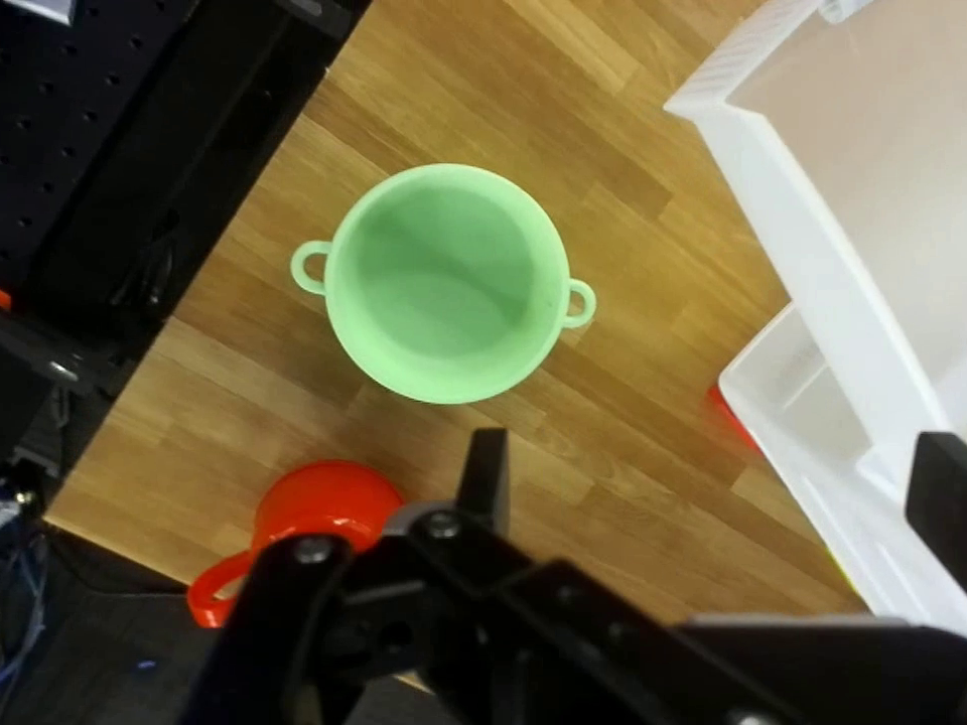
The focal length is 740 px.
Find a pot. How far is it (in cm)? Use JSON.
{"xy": [444, 287], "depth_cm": 52.2}
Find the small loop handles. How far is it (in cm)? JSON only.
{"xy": [590, 302], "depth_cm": 51.5}
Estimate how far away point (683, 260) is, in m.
0.558
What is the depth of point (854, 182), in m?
0.332
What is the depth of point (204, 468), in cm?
53.9
